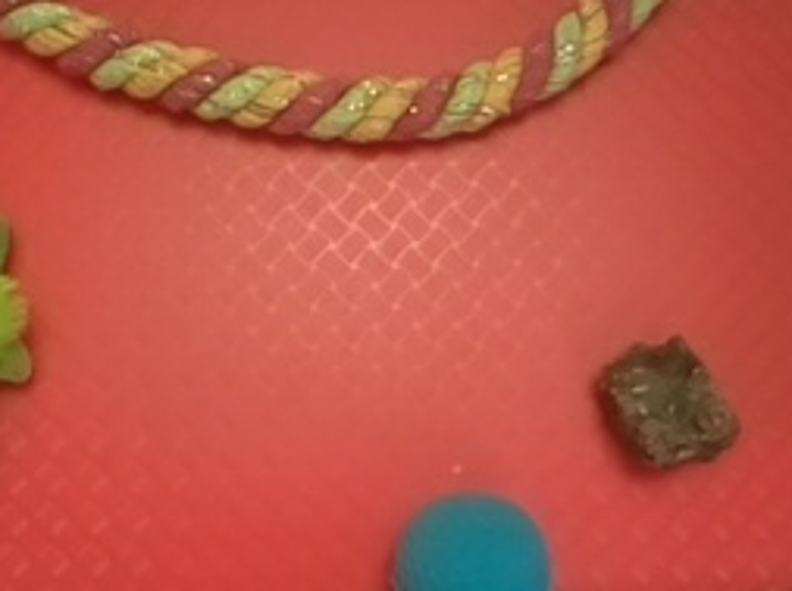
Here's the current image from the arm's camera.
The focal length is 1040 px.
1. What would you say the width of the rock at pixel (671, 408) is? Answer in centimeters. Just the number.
3.2
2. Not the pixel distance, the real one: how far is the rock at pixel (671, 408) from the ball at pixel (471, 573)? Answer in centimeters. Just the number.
7.3
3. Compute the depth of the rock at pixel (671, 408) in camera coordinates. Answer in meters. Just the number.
0.285
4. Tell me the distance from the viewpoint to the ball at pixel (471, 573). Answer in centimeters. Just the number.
26.9
